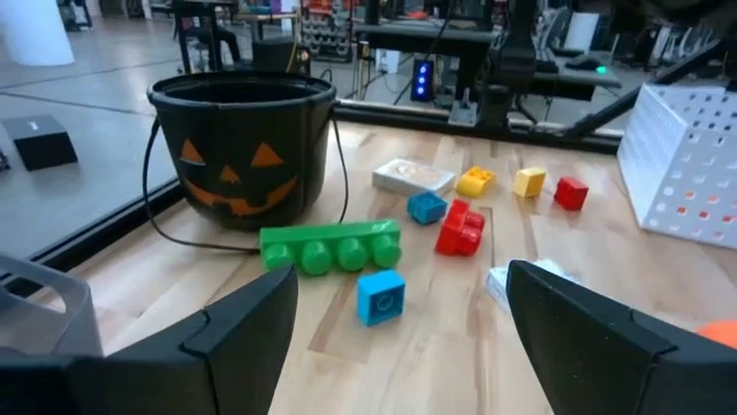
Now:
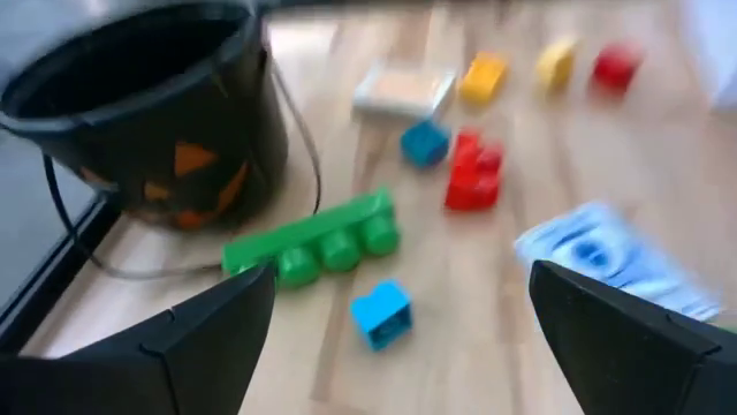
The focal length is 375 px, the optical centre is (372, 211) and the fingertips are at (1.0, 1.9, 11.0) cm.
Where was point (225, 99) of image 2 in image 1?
[302, 125]
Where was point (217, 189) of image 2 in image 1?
[271, 188]
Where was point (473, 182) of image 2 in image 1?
[461, 229]
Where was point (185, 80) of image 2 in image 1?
[285, 101]
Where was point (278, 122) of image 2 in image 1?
[323, 163]
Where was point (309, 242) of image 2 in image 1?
[329, 241]
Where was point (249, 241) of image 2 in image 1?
[282, 230]
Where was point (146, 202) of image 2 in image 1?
[218, 182]
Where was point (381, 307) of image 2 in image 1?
[383, 282]
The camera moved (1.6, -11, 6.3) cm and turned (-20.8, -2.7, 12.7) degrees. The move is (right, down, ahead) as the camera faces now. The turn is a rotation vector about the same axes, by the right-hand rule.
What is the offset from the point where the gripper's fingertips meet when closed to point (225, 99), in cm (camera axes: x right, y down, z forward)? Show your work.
In image 1: (302, 125)
Lens distortion: small
With the camera's turn undone = (302, 125) rotated by (20.8, 2.7, -12.7) degrees = (274, -16)
Disparity in y = -16 − 99 = -115 px
Pixels from centre = -16 − 211 = -227 px
Depth = (focal length × move down − pixels from centre × move ahead) ÷ disparity = (375 × (-11) − (-227) × 6.3) ÷ (-115) = (-4125 − (-1430.1)) ÷ (-115) = -2694.9 ÷ (-115) = 23.4 cm
Right of the camera = (x − centre x) × depth ÷ focal length = (225 − 372) × 23.4 ÷ 375 = -9.2 cm
Down from the camera = (y − centre y) × depth ÷ focal length = (99 − 211) × 23.4 ÷ 375 = -7.0 cm
From the fingertips = (right, down, depth) − fingertips = (-9.2, -7.0, 23.4) − (1.0, 1.9, 11.0) = (-10.2, -8.9, 12.4) cm
Between the fingers? no
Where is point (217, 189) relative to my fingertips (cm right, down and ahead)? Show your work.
In image 1: (271, 188)
Lens distortion: small
With the camera's turn undone = (271, 188) rotated by (20.8, 2.7, -12.7) degrees = (264, 68)
Disparity in y = 68 − 189 = -121 px
Pixels from centre = 68 − 211 = -143 px
Depth = (focal length × move down − pixels from centre × move ahead) ÷ disparity = (375 × (-11) − (-143) × 6.3) ÷ (-121) = (-4125 − (-900.9)) ÷ (-121) = -3224.1 ÷ (-121) = 26.6 cm
Right of the camera = (x − centre x) × depth ÷ focal length = (217 − 372) × 26.6 ÷ 375 = -11.0 cm
Down from the camera = (y − centre y) × depth ÷ focal length = (189 − 211) × 26.6 ÷ 375 = -1.6 cm
From the fingertips = (right, down, depth) − fingertips = (-11.0, -1.6, 26.6) − (1.0, 1.9, 11.0) = (-12.0, -3.5, 15.6) cm
Between the fingers? no
